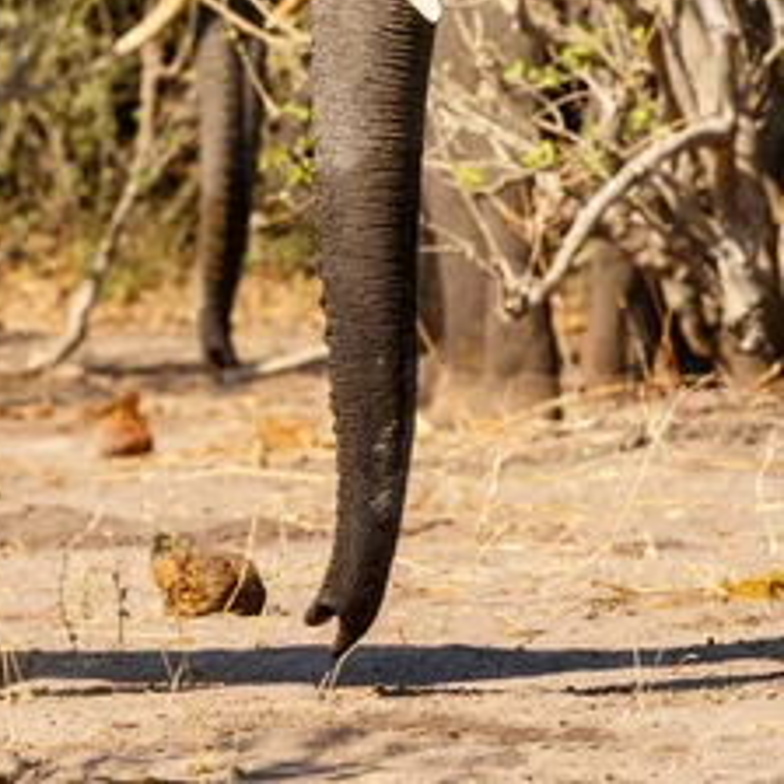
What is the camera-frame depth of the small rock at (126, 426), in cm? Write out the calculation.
Edges: (126, 393), (126, 460)
Physical size across the view ≈ 19.2 cm
Apparent size = 460 - 393 = 67 px
Focal length ≈ 7920 px
Depth = focal length · physical size / apparent size = 7920 · 19.2 / 67 = 2269.6 cm
